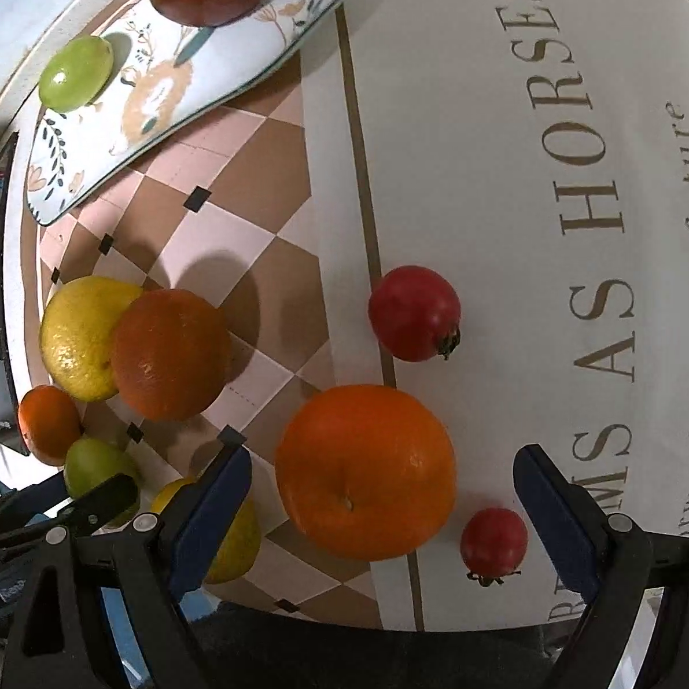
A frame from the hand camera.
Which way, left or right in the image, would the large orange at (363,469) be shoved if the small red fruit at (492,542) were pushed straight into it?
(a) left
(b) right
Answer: a
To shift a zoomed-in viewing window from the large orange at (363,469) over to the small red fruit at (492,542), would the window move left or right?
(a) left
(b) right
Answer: b
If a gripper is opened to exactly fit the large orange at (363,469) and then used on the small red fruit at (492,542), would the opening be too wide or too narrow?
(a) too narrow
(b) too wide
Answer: b
